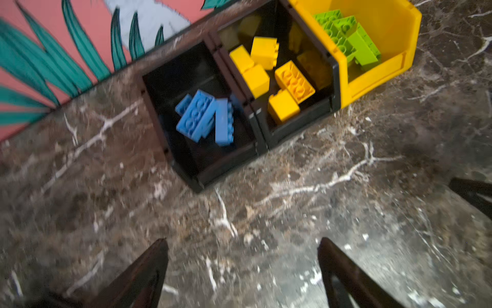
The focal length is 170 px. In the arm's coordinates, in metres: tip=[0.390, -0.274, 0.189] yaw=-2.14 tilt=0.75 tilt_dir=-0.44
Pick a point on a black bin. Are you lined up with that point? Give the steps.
Black bin: at (228, 162)
Spot straight below the gripper: (252, 218)
Gap right in the image ≈ -0.030 m
Gap up in the image ≈ 0.072 m
Image right, in the arm's axes = (cos(yaw), sin(yaw)) = (cos(-2.14), sin(-2.14)) = (-0.539, -0.842)
Image up, in the arm's axes = (-sin(yaw), cos(yaw)) = (0.842, -0.539)
Move = gap right × image right + gap up × image up = -0.030 × (-0.539, -0.842) + 0.072 × (0.842, -0.539) = (0.077, -0.014) m
New position = tip + move = (0.390, -0.274) + (0.077, -0.014) = (0.467, -0.288) m
Length of the move = √(0.077² + (-0.014)²) = 0.078 m
Lined up (within 0.02 m)? 0.078 ≥ 0.02, so no
